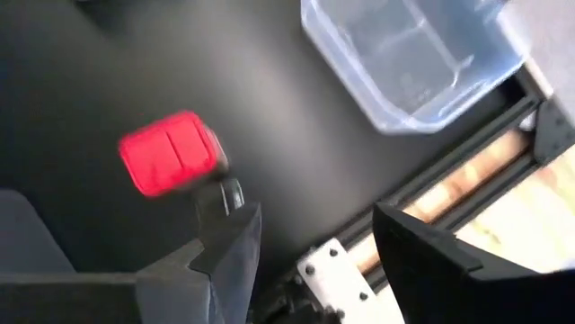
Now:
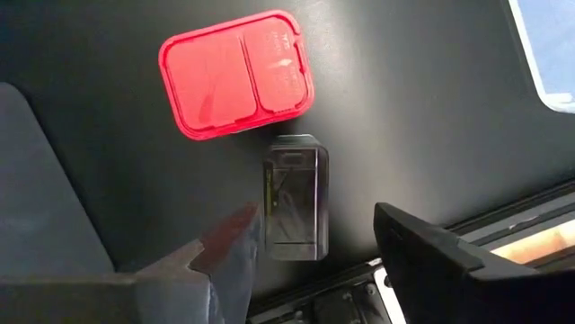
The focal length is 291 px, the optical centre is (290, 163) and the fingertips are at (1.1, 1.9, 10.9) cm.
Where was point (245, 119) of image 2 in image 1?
[176, 176]
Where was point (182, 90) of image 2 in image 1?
[136, 166]
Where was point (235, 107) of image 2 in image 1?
[169, 169]
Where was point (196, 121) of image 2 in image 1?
[147, 184]
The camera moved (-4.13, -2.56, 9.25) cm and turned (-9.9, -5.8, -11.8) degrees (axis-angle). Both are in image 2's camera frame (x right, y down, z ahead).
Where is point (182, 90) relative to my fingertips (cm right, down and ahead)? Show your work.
Same point in image 1: (136, 166)
Lens distortion: small
Without the rotation = (136, 166) rotated by (9.9, 5.8, 11.8) degrees = (177, 89)
Shift in x = 177 − 182 = -5 px, too small to triangulate
Estimated depth ≈ 12.9 cm
Right of the camera = (x − centre x) × depth ÷ focal length = (182 − 290) × 12.9 ÷ 291 = -4.8 cm
Down from the camera = (y − centre y) × depth ÷ focal length = (90 − 163) × 12.9 ÷ 291 = -3.2 cm
Offset = (right, down, depth) − fingertips = (-4.8, -3.2, 12.9) − (1.1, 1.9, 10.9) = (-5.9, -5.1, 2.0) cm
Between the fingers? no
